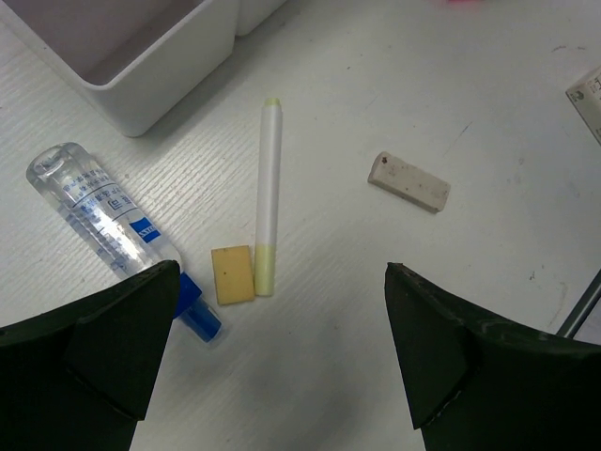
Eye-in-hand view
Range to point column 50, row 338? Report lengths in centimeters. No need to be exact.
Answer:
The camera is 7 centimeters from point column 50, row 338.
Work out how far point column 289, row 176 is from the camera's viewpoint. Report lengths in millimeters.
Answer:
Roughly 238 millimeters.
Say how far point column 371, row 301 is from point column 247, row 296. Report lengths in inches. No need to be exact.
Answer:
It's about 3 inches.
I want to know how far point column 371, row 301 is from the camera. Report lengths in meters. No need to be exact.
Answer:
About 0.24 meters.
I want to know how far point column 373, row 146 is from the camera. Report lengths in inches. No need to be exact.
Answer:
I'd estimate 10 inches.
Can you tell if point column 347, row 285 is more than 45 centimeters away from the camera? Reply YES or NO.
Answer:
NO
